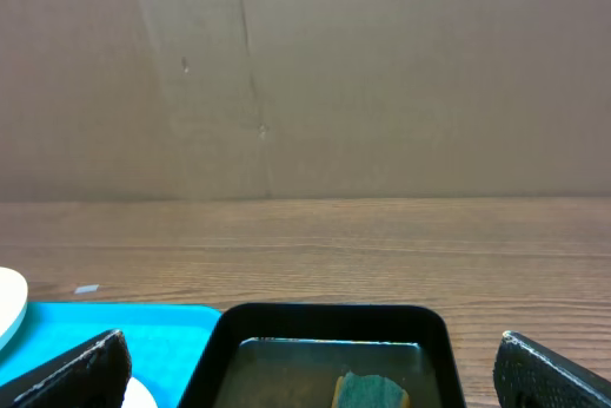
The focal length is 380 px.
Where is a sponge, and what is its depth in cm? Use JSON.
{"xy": [370, 397], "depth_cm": 25.5}
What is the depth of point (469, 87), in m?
0.52
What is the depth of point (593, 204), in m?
0.54
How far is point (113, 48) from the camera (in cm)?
56.4
